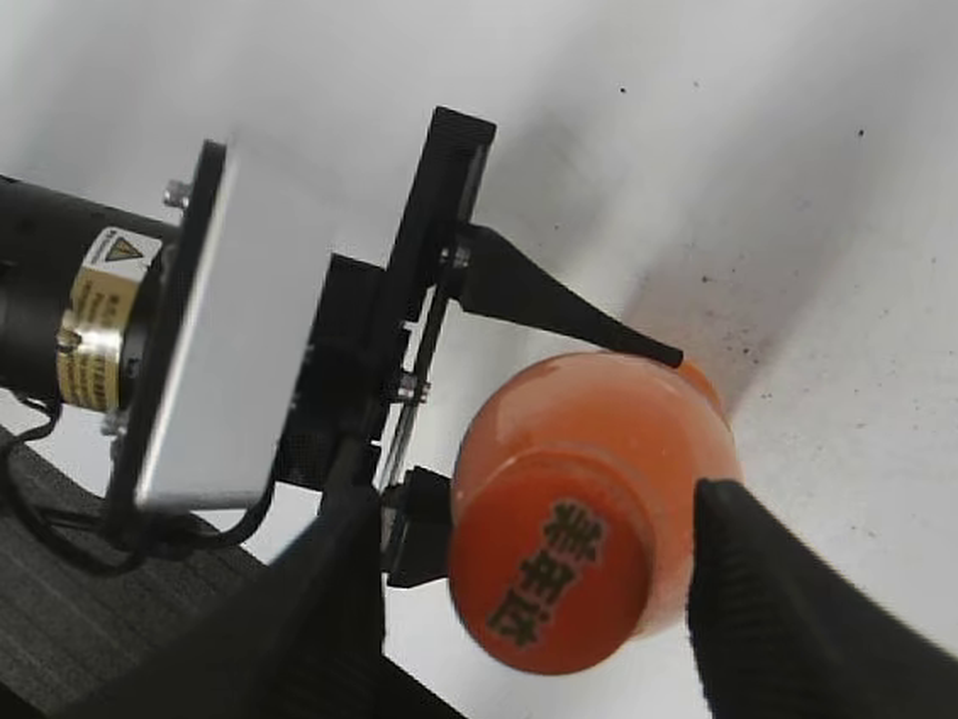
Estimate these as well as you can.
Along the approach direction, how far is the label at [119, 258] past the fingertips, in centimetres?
11.3 centimetres ahead.
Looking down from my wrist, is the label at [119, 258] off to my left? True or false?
true
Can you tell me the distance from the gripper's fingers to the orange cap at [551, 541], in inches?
About 0.3 inches from the orange cap at [551, 541].
